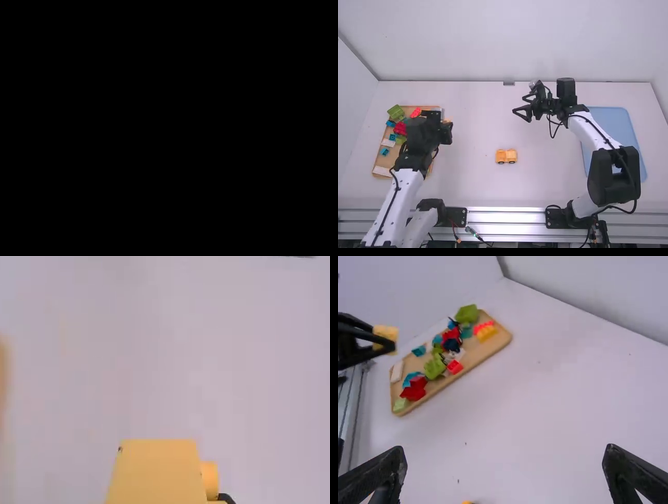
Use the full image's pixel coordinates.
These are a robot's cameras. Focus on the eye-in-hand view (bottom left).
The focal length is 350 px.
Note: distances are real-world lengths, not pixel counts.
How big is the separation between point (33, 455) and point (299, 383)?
0.883 ft

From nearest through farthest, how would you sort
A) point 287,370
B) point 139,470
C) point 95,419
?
point 139,470 < point 95,419 < point 287,370

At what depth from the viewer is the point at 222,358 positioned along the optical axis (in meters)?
0.370

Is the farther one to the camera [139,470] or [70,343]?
[70,343]

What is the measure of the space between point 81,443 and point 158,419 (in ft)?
0.237

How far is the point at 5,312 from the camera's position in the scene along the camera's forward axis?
1.176ft

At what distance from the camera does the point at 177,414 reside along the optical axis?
0.330 m

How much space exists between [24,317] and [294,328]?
298mm

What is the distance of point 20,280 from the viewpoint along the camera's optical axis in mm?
384

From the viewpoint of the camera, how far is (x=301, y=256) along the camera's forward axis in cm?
47.7

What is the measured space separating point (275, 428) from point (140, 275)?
0.229m

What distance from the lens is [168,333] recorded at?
1.233 feet

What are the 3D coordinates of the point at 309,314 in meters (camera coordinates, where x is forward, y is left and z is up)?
(0.421, -0.174, 0.078)

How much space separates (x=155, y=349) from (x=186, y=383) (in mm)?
49

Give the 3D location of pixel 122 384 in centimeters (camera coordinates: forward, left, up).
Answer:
(33.7, 4.0, -0.5)

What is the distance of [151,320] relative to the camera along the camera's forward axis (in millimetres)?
382

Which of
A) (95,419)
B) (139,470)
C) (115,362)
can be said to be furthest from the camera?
(115,362)

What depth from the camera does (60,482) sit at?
0.932 feet

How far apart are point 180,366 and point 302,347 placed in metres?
0.146

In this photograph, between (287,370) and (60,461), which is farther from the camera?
(287,370)

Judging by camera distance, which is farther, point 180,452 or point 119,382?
point 119,382

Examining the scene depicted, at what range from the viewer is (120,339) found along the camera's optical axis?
0.363 meters

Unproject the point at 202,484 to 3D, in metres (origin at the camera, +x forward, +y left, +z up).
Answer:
(0.070, -0.008, -0.021)
